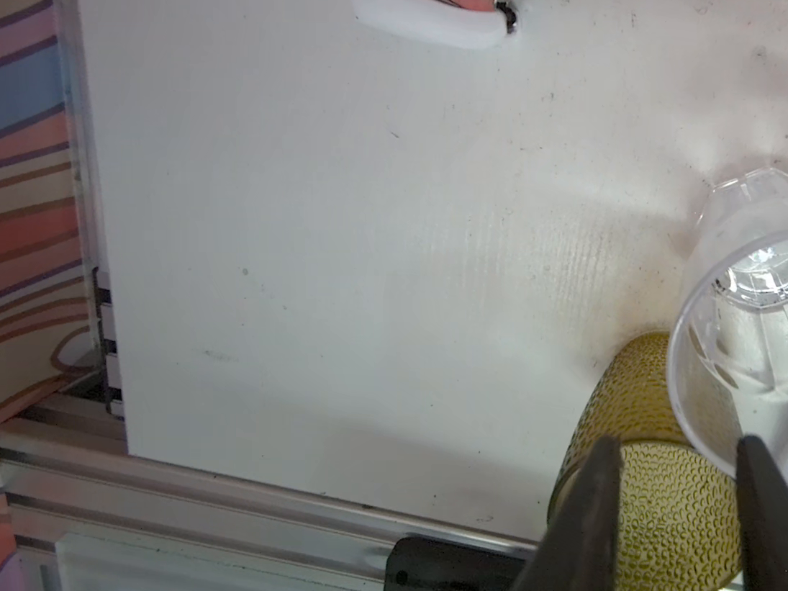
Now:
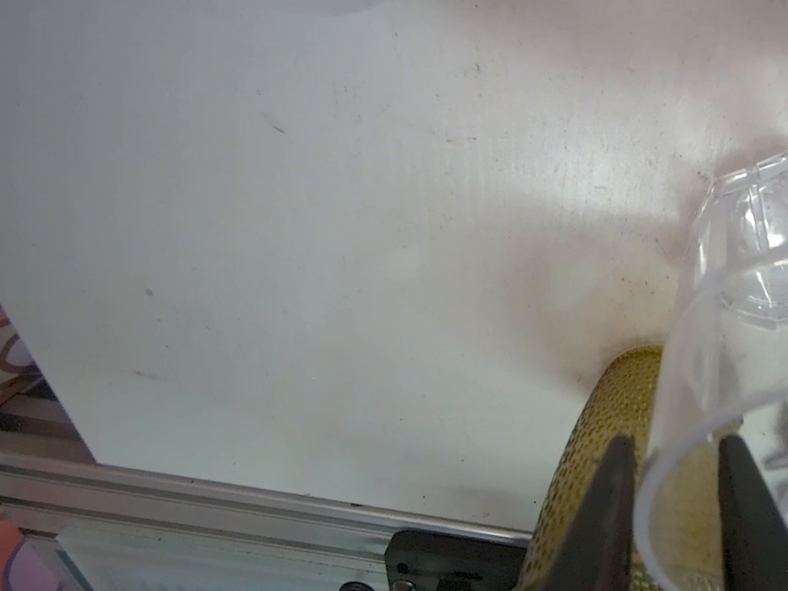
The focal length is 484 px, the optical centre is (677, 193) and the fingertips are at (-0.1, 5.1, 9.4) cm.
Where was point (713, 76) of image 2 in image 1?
[716, 109]
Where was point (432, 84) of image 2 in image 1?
[517, 106]
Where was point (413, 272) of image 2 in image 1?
[472, 258]
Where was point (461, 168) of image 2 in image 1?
[527, 171]
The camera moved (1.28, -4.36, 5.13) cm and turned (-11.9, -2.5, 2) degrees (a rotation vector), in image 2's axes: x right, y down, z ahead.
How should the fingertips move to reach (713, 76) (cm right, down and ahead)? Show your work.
Match in image 1: (716, 109)
Lens distortion: small
Corrected for the turn = (716, 109) rotated by (11.9, 2.5, -2) degrees = (735, -3)
Parallax in y = -3 - 76 = -79 px
Pixels from centre = -3 - 193 = -196 px
Depth = (focal length × move down - pixels from centre × move ahead) / parallax = (484 × (-4.36) - (-196) × 5.13) / (-79) = (-2110.24 - (-1005.48)) / (-79) = -1104.76 / (-79) = 14.0 cm
Right of the camera ≈ 1.0 cm
Down from the camera ≈ -3.1 cm
Offset = (right, down, depth) - fingertips = (1.0, -3.1, 14.0) - (-0.1, 5.1, 9.4) = (1.1, -8.2, 4.6) cm
Would the fingertips close on that exact spot? no
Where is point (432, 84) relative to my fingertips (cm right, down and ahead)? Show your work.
Match in image 1: (517, 106)
Lens distortion: small
Corrected for the turn = (517, 106) rotated by (11.9, 2.5, -2) degrees = (526, 4)
Parallax in x = 526 - 432 = 94 px
Pixels from centre = 526 - 677 = -151 px
Depth = (focal length × move right - pixels from centre × move ahead) / parallax = (484 × 1.28 - (-151) × 5.13) / 94 = (619.52 - (-774.63)) / 94 = 1394.15 / 94 = 14.8 cm
Right of the camera ≈ -7.5 cm
Down from the camera ≈ -3.1 cm
Offset = (right, down, depth) - fingertips = (-7.5, -3.1, 14.8) - (-0.1, 5.1, 9.4) = (-7.4, -8.2, 5.4) cm
Would the fingertips close on that exact spot? no
